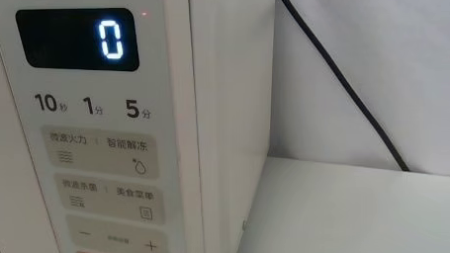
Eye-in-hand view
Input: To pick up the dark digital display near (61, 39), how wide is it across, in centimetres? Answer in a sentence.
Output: The width across the dark digital display near (61, 39) works out to 2.4 centimetres.
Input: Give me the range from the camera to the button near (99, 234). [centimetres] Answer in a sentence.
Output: The range from the camera to the button near (99, 234) is 20.7 centimetres.
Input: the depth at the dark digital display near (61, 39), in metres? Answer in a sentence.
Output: The dark digital display near (61, 39) appears at a camera distance of 0.155 metres.
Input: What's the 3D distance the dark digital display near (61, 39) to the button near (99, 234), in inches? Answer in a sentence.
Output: From the dark digital display near (61, 39) to the button near (99, 234) it is 4.1 inches.
